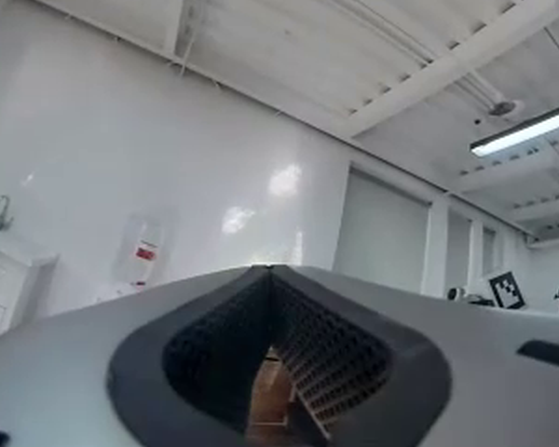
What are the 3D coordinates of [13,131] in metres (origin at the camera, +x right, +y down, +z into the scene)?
(-2.210, -0.590, 1.708)

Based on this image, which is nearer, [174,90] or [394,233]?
[174,90]

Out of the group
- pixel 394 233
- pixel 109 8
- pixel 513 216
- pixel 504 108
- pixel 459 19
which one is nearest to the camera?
pixel 459 19

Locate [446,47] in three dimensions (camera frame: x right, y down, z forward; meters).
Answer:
(1.221, -1.152, 1.558)

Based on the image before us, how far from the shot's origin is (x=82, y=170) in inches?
77.70

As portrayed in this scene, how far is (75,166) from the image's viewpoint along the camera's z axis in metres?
1.950

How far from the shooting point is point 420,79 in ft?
6.240

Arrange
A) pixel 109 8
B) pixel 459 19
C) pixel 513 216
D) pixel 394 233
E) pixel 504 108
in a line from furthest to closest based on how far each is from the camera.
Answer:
1. pixel 513 216
2. pixel 394 233
3. pixel 109 8
4. pixel 504 108
5. pixel 459 19

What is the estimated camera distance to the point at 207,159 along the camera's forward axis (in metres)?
2.420

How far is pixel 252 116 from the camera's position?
2.625 m

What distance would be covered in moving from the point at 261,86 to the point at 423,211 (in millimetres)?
2822

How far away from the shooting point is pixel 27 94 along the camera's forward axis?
5.677 feet

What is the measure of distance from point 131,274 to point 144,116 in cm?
134.7

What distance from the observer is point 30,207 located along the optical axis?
1.799 metres

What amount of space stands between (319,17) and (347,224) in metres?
2.163

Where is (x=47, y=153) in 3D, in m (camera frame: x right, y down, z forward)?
(-1.888, -0.440, 1.846)

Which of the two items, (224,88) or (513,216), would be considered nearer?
(224,88)

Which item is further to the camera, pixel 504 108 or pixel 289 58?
pixel 289 58

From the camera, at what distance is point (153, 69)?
7.258 ft

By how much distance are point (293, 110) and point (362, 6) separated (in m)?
1.304

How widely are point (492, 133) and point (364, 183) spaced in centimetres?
153.7

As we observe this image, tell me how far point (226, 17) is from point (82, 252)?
7.204ft

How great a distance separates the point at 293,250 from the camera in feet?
8.930
